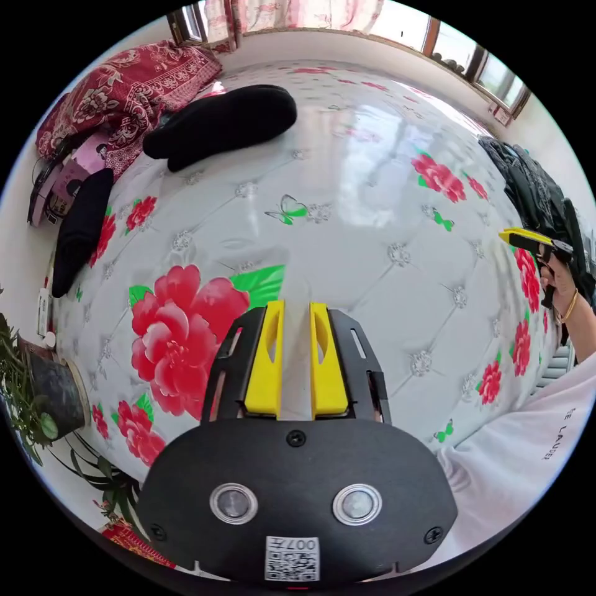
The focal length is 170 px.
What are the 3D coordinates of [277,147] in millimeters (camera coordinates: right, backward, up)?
(-36, -222, 259)

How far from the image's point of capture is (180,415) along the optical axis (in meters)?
0.156

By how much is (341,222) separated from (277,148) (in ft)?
0.605

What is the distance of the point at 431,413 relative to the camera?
15.3cm

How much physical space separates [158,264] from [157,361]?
0.126 metres

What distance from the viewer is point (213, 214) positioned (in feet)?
0.644

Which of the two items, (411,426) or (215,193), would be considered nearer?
(411,426)

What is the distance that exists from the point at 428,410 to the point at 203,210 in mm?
392

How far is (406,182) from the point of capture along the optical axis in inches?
8.12

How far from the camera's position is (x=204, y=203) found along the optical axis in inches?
7.90

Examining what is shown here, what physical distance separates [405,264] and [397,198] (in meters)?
0.105

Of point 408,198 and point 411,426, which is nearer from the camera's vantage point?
point 411,426

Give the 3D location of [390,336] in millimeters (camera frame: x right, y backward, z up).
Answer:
(97, -170, -36)

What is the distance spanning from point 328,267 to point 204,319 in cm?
14.5

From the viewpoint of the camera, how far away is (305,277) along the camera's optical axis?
0.180 meters

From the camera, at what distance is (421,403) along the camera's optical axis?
156mm

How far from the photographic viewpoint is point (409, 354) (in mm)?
167

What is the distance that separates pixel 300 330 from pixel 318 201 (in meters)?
0.158

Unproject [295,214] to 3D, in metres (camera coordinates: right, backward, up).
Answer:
(-0.005, -0.193, 0.105)

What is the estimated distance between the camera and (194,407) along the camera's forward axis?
0.518 feet
